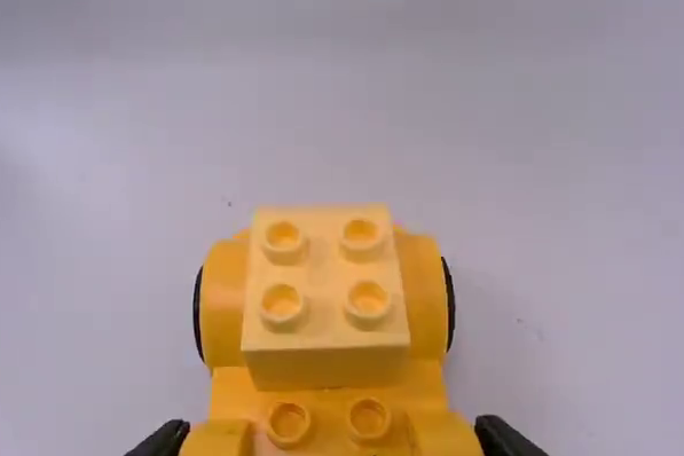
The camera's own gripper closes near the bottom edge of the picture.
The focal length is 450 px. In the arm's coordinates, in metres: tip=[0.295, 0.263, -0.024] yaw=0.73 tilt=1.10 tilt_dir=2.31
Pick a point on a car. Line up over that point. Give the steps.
Car: pixel (330, 402)
Going straight down, the gripper lands at: (335, 444)
Gap right in the image: about 0.000 m
Gap up in the image: about 0.004 m
Image right, in the arm's axes = (cos(yaw), sin(yaw)) = (cos(0.73), sin(0.73)) = (0.745, 0.667)
Image up, in the arm's axes = (-sin(yaw), cos(yaw)) = (-0.667, 0.745)
Move = gap right * image right + gap up * image up = 0.000 * (0.745, 0.667) + 0.004 * (-0.667, 0.745) = (-0.003, 0.003) m
New position = tip + move = (0.295, 0.263) + (-0.003, 0.003) = (0.292, 0.266) m
Distance to move = sqrt((-0.003)^2 + 0.003^2) = 0.004 m
Lined up before the move (within 0.02 m)? 0.004 < 0.02, so yes
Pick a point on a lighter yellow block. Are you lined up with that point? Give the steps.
Lighter yellow block: pixel (323, 275)
Going straight down, the gripper lands at: (335, 444)
Gap right in the image: about -0.001 m
Gap up in the image: about 0.024 m
Image right, in the arm's axes = (cos(yaw), sin(yaw)) = (cos(0.73), sin(0.73)) = (0.745, 0.667)
Image up, in the arm's axes = (-sin(yaw), cos(yaw)) = (-0.667, 0.745)
Move = gap right * image right + gap up * image up = -0.001 * (0.745, 0.667) + 0.024 * (-0.667, 0.745) = (-0.017, 0.017) m
New position = tip + move = (0.295, 0.263) + (-0.017, 0.017) = (0.278, 0.280) m
Distance to move = sqrt((-0.017)^2 + 0.017^2) = 0.024 m
Lined up (within 0.02 m)? 0.024 >= 0.02, so no
